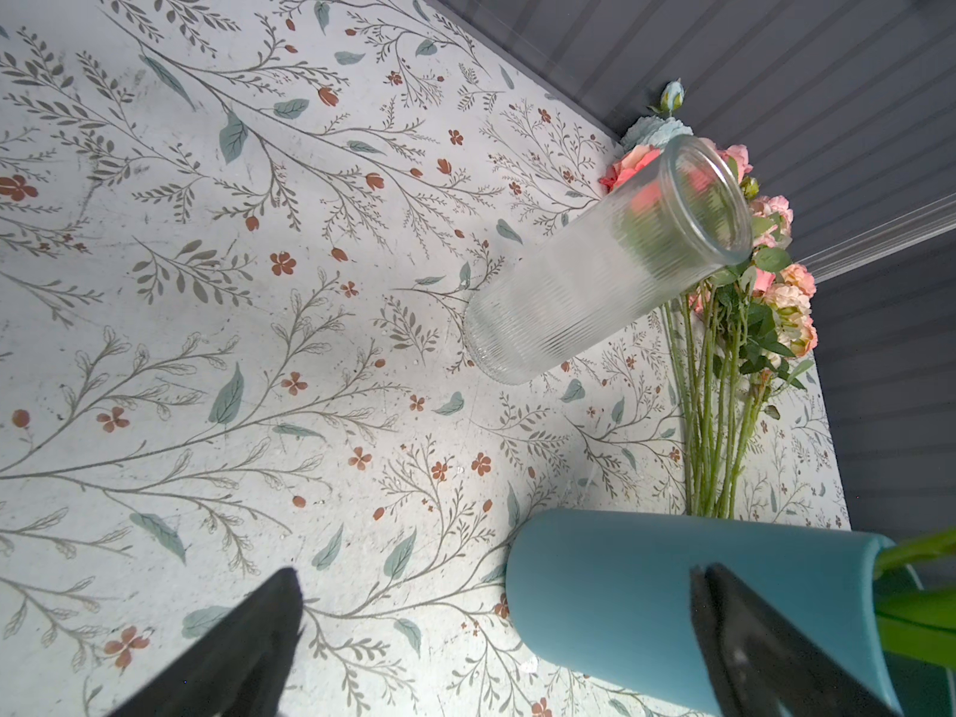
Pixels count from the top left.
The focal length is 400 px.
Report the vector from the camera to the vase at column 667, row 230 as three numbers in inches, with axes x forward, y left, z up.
(7.7, -3.2, 2.3)
